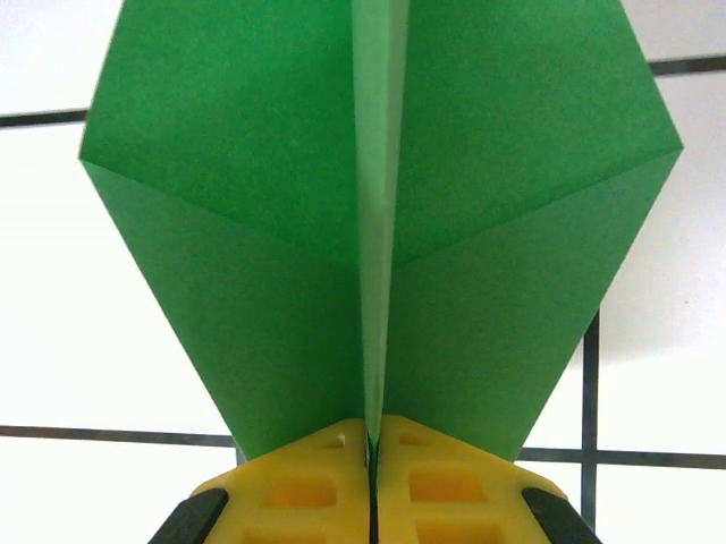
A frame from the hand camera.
- which is nearer, the surface at <585, 246> or the surface at <685, 473>
- the surface at <585, 246>
- What's the camera depth reading for the surface at <431, 195>? (Unit: centimeters)
- about 6.9 cm
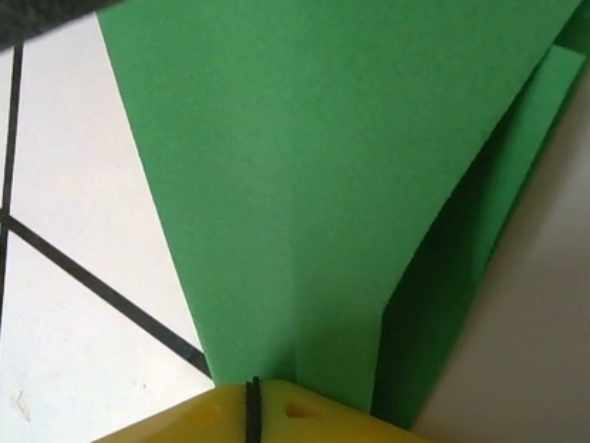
- What's the camera depth reading for the surface at <385, 398>? (Unit: centimeters)
- about 8.4 cm
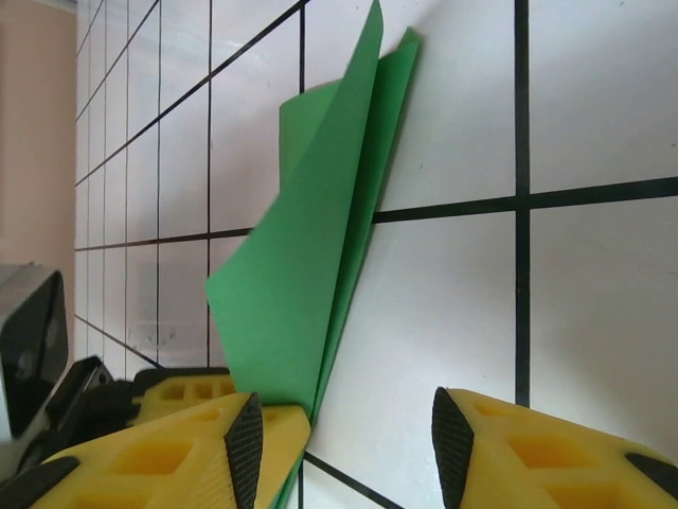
- What's the camera depth reading for the surface at <242, 360>? (Unit: centimeters)
- about 15.3 cm
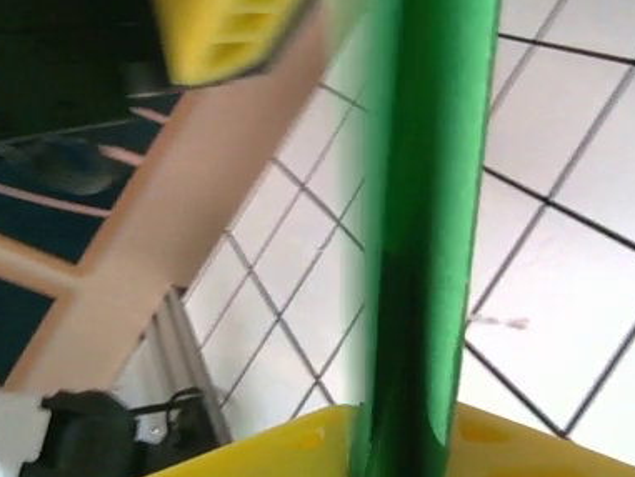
- What's the camera depth reading for the surface at <532, 205>? (Unit: centimeters)
- about 40.2 cm
